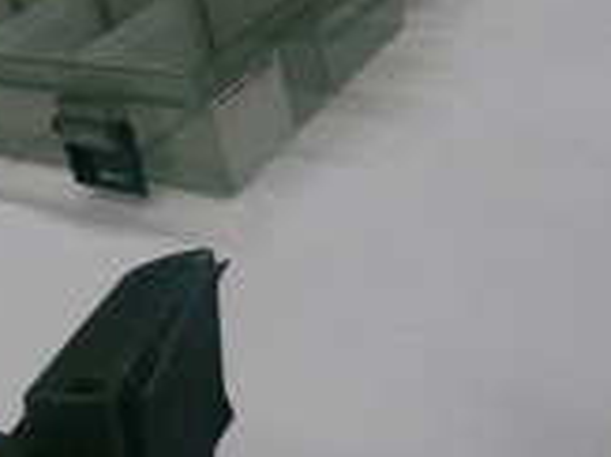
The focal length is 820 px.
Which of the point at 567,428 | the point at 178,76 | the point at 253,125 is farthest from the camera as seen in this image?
the point at 253,125

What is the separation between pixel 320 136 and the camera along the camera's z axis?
0.271 metres

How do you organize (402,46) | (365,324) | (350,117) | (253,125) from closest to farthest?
(365,324) → (253,125) → (350,117) → (402,46)

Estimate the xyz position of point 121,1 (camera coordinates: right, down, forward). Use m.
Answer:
(-0.066, -0.082, 0.312)

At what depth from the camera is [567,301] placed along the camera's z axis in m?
0.188

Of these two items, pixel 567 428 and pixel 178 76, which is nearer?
pixel 567 428

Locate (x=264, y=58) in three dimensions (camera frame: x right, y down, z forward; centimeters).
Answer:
(-1.1, -5.0, 24.8)

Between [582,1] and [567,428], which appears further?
[582,1]

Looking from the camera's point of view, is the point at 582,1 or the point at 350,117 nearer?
the point at 350,117

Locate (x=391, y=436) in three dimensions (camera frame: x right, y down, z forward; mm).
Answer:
(18, 43, 167)

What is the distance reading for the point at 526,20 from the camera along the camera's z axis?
1.022 feet

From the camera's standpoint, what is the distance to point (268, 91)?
25.4cm

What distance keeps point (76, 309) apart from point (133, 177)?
0.046m

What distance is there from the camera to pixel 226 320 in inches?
8.17

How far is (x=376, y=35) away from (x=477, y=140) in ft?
0.247

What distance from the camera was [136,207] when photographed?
259 millimetres

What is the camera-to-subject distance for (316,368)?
18.7 centimetres

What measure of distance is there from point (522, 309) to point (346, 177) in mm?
79

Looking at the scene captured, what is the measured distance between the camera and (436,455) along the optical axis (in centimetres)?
16.1

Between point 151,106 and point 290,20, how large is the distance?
5.1 centimetres

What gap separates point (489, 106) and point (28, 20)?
0.161 m

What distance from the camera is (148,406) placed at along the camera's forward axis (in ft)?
0.244
